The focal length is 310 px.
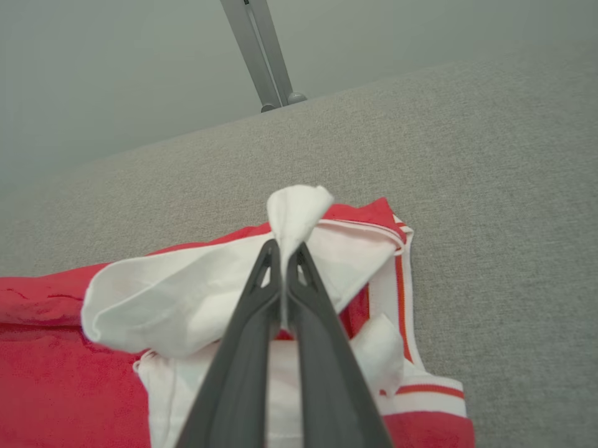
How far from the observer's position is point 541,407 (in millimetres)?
135

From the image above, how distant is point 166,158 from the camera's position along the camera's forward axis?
362 millimetres

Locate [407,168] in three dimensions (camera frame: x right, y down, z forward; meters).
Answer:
(0.082, -0.042, 0.240)

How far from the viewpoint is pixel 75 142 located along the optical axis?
0.740m

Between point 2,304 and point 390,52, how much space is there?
2.186ft

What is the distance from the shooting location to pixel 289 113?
363 mm

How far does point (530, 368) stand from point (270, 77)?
62.7cm

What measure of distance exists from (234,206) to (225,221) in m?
0.017

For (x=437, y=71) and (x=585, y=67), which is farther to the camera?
(x=437, y=71)

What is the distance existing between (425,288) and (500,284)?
0.121ft

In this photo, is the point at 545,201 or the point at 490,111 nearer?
the point at 545,201

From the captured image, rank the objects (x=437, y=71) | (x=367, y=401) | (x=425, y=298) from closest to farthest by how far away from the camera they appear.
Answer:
1. (x=367, y=401)
2. (x=425, y=298)
3. (x=437, y=71)

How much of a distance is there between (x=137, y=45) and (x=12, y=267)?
1.593 ft

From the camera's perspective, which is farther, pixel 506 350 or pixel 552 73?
pixel 552 73

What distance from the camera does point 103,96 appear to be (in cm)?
64.6

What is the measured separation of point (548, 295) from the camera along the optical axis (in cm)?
16.1

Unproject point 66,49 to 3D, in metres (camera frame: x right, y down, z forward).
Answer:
(-0.474, -0.358, 0.569)

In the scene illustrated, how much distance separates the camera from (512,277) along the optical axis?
6.70 inches

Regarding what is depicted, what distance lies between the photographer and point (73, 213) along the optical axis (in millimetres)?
330

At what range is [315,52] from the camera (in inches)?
23.22

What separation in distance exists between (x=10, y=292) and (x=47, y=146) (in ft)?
2.541

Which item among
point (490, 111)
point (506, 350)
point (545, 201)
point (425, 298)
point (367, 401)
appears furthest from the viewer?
point (490, 111)

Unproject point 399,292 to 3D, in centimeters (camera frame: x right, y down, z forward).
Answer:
(5.3, 3.7, 16.9)
